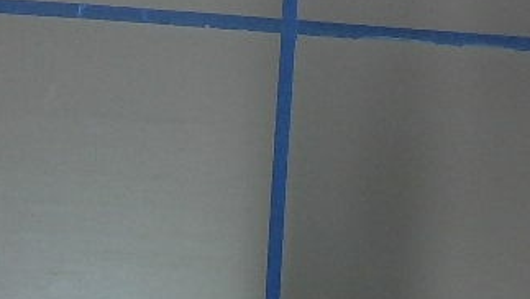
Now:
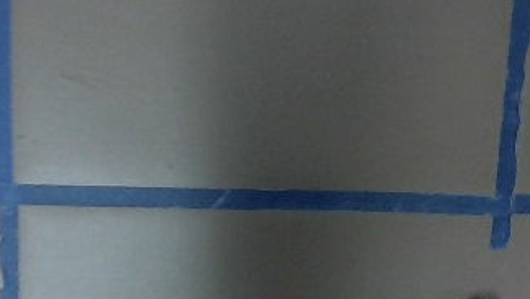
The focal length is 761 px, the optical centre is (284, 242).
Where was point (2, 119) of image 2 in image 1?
out of view
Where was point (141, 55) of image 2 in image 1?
[369, 282]
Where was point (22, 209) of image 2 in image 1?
out of view
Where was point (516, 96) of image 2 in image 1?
out of view
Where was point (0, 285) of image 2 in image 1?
out of view
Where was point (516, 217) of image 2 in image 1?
out of view
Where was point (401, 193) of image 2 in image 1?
out of view
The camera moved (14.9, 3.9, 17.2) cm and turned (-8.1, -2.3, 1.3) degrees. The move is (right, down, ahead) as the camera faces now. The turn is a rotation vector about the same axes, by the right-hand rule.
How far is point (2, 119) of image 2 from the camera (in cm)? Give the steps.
Same point in image 1: out of view, so can't triangulate
Estimated depth ≈ 36.4 cm
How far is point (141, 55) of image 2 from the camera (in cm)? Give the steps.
Same point in image 1: (369, 282)
Lens distortion: small
Without the rotation = (369, 282) rotated by (8.1, 2.3, -1.3) degrees = (400, 172)
Disparity in x = 400 - 141 = 259 px
Pixels from centre = 400 - 284 = 116 px
Depth = (focal length · move right - pixels from centre · move ahead) / disparity = (761 · 14.9 - 116 · 17.2) / 259 = (11338.9 - 1995.2) / 259 = 9343.7 / 259 = 36.1 cm
